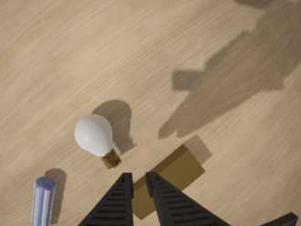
Query: my fingertips and the bulb: how far apart?
Result: The gap between the jaw tips and the bulb is about 1.5 inches.
Query: For this frame, decide whether the end effector is aligned with the block to within 0.8 inches.
Result: no
Query: Find the offset of the screwdriver from the fingertip point, expressed in the gripper frame.
Result: Relative to the jaws and in their own frame, the screwdriver is 3.3 inches to the left, 1.7 inches down and 0.8 inches forward.
Query: What's the approach-axis offset to the block from the fingertips?
Result: In the gripper's forward direction, the gap from the tips to the block measures 0.9 inches.
